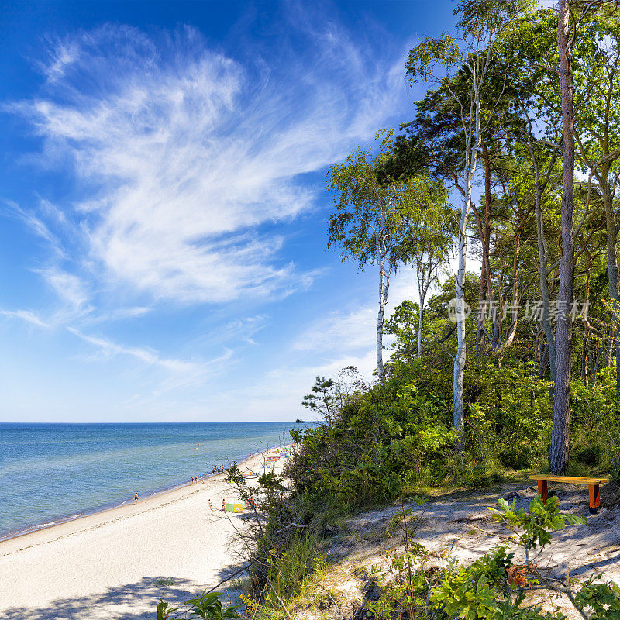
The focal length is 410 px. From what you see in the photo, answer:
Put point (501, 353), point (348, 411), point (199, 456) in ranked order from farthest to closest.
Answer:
1. point (199, 456)
2. point (501, 353)
3. point (348, 411)

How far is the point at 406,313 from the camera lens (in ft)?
70.6

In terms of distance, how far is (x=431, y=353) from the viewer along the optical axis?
1238 cm

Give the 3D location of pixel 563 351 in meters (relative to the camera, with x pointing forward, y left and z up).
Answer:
(7.84, -4.86, -0.80)

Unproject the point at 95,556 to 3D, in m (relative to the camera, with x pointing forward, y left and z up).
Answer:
(15.31, 8.04, -9.26)

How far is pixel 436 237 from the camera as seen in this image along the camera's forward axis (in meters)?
15.3

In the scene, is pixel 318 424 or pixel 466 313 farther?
pixel 466 313

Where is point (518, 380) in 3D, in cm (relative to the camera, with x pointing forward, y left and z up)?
(949, -484, -165)

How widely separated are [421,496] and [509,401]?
11.0 ft

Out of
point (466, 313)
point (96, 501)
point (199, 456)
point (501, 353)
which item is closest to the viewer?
point (501, 353)

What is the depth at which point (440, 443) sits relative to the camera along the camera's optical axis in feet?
27.2

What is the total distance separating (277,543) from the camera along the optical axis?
23.0 ft

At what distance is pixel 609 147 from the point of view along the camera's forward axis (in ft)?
39.6

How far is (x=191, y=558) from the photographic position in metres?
13.7

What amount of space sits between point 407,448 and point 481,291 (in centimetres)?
778

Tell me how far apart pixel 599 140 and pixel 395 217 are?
641cm

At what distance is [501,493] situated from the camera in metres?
6.71

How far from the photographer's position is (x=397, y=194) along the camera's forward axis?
594 inches

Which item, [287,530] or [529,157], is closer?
[287,530]

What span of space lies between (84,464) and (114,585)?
48010 mm

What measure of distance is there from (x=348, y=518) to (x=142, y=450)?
73328mm

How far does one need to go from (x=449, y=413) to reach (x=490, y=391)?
1.08 m

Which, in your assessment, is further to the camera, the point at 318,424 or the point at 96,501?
the point at 96,501
